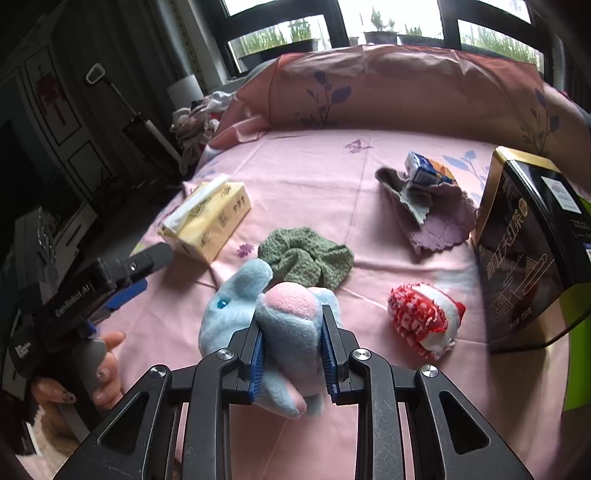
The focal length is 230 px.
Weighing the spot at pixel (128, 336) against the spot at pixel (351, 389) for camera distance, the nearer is the spot at pixel (351, 389).
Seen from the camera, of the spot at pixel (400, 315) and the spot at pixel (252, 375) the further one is the spot at pixel (400, 315).
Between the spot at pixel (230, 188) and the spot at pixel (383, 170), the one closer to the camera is the spot at pixel (383, 170).
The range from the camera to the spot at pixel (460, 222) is 22 cm.
